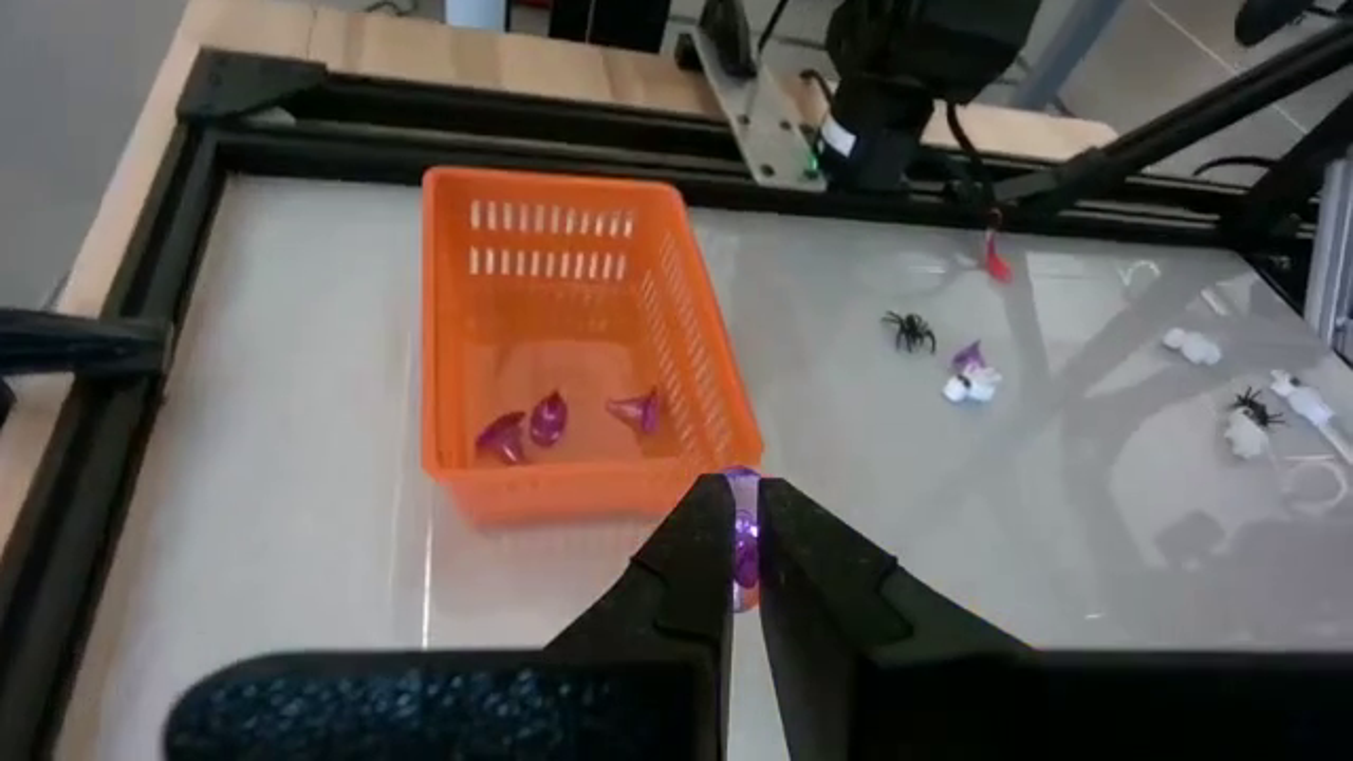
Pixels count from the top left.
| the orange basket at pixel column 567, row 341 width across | 0.113 meters. |
